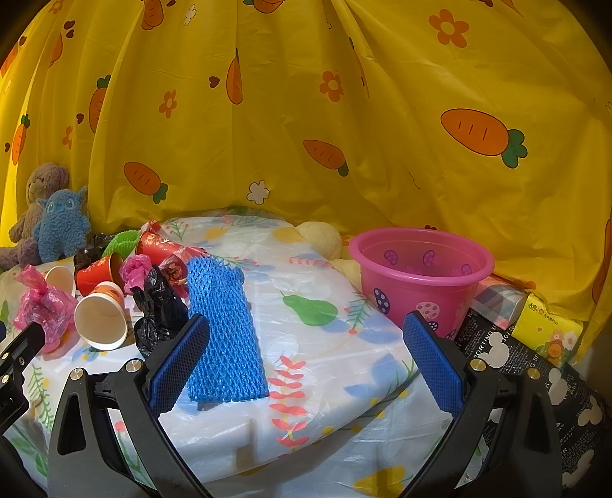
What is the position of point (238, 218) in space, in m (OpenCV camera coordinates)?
(-0.180, -0.089, 0.627)

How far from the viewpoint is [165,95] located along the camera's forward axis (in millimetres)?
468

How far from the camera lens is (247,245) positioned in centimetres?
49.6

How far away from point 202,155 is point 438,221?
59.8 cm

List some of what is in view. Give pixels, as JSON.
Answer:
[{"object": "yellow tissue pack", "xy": [547, 330]}, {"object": "blue foam net", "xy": [226, 333]}, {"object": "black Mickey-print bag", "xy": [521, 355]}, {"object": "pink bucket", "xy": [421, 276]}]

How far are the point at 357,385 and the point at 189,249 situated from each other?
271mm

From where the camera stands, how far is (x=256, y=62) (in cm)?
51.1

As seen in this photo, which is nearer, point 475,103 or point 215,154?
point 475,103

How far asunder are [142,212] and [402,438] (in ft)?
2.472

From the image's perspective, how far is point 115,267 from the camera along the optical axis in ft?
0.936

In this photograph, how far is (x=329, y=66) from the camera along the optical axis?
0.459m

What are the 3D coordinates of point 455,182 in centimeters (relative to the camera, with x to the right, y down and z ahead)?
(30.2, -13.6, 38.9)

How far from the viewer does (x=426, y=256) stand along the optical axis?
0.438m

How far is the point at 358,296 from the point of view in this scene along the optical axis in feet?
1.115

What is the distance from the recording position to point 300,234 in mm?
562

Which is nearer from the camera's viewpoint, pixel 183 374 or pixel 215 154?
pixel 183 374

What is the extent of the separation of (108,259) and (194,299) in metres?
0.190

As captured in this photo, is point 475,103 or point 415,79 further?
point 415,79
